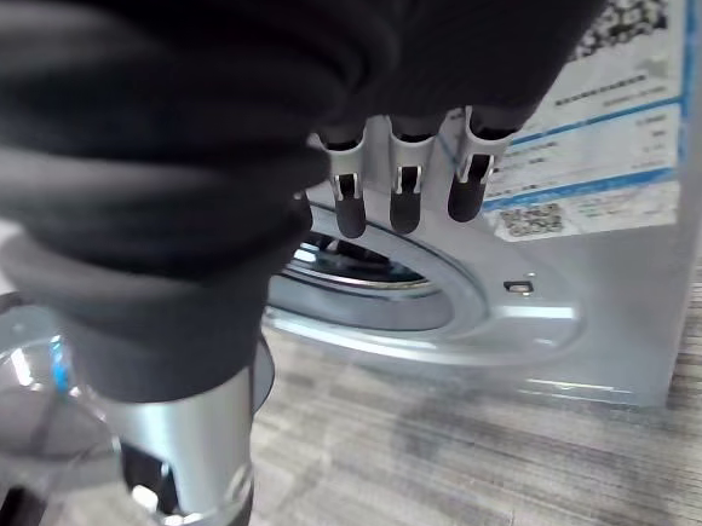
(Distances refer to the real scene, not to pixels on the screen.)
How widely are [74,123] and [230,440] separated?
0.189 ft

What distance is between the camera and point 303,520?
0.637 metres

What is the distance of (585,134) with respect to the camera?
157 millimetres

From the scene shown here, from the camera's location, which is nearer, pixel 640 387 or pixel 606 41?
pixel 606 41

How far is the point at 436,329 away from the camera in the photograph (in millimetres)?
423

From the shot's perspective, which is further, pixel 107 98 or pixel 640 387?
pixel 640 387

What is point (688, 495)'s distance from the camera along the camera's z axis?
0.411m

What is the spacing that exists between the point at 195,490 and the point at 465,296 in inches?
10.57

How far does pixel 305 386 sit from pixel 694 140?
2.382ft

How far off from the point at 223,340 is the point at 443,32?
63mm

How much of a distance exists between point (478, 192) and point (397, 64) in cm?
9.6

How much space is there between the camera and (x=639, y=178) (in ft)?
0.552

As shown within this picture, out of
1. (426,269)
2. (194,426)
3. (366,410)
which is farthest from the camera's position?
(366,410)

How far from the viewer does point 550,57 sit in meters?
0.076

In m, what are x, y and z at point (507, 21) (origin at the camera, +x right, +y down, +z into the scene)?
(0.026, -0.040, 0.066)

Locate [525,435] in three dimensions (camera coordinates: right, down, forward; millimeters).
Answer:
(239, 237, 518)

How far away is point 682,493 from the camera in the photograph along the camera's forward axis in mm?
413

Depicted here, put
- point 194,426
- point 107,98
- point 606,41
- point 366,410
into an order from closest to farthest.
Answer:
point 107,98 < point 194,426 < point 606,41 < point 366,410

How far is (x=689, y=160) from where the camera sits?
0.155 metres

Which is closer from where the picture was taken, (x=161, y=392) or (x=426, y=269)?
(x=161, y=392)

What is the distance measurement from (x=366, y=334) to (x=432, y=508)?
0.947ft

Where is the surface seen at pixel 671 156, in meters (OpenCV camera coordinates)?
(0.125, -0.041, 0.156)

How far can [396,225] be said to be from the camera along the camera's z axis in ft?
0.613
